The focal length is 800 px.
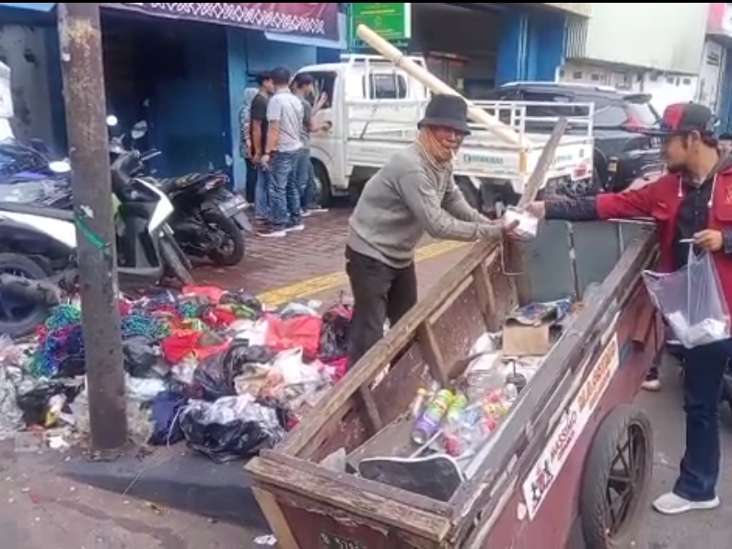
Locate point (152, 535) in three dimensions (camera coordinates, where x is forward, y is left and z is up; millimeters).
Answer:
(3276, 875, -1069)

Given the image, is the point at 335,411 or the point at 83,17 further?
the point at 83,17

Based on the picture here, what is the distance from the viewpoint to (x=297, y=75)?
10.6 meters

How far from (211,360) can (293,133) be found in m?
5.19

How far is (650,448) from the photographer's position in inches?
131

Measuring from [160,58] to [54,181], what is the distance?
20.0ft

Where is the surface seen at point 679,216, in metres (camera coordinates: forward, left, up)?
(3.16, -1.25, 0.23)

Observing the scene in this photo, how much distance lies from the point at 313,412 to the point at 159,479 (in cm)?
127

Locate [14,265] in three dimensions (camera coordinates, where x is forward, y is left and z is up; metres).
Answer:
(5.53, 2.43, 0.06)

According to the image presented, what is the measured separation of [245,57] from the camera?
1156cm

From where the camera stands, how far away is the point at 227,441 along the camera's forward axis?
3642mm

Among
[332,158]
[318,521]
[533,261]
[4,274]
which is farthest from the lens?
[332,158]

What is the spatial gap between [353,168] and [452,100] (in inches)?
285

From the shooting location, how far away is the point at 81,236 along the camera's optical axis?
3519 millimetres

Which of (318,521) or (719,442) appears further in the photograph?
(719,442)

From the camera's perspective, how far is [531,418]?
7.78ft

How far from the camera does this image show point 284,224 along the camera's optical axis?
9.51 metres

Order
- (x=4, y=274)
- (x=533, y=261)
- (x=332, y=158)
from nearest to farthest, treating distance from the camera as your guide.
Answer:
(x=533, y=261) → (x=4, y=274) → (x=332, y=158)

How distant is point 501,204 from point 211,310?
16.5 ft

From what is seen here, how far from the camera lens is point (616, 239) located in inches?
159

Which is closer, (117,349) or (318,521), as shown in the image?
(318,521)

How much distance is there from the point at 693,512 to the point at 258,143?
689cm

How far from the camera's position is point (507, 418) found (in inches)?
93.4
